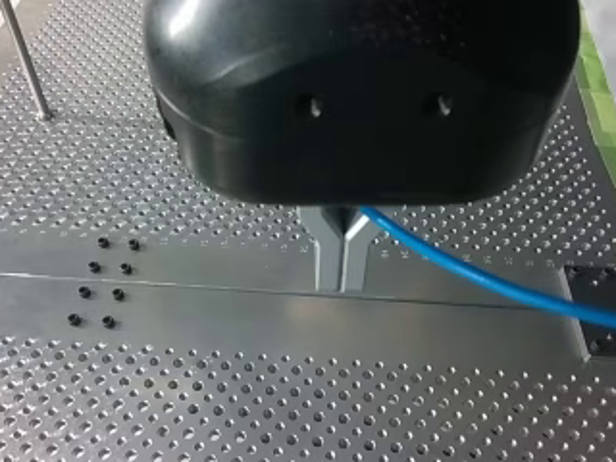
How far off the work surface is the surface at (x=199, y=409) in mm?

about 0 mm

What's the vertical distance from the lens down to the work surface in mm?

about 440 mm

